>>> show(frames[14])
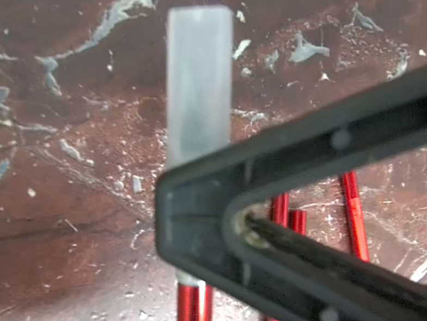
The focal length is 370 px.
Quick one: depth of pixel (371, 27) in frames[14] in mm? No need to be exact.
226 millimeters
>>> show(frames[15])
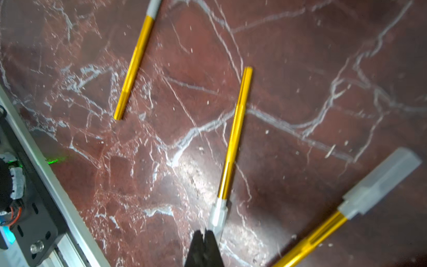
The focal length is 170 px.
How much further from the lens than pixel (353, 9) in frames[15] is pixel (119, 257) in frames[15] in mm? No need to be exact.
45 millimeters
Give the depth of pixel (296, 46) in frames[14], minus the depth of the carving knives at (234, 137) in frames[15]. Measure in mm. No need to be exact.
69 millimeters
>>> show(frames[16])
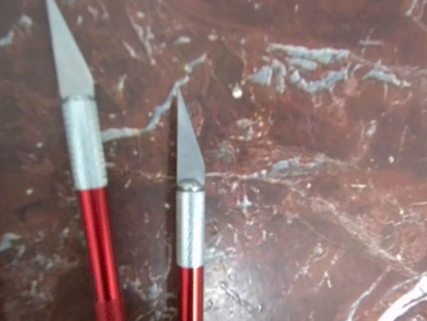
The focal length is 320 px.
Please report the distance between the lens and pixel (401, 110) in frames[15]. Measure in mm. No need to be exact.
114 millimeters
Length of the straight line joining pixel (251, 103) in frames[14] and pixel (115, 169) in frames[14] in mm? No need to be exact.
76 millimeters
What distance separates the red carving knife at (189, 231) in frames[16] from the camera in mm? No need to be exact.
87 millimeters
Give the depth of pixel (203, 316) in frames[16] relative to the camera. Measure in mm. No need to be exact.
94 millimeters
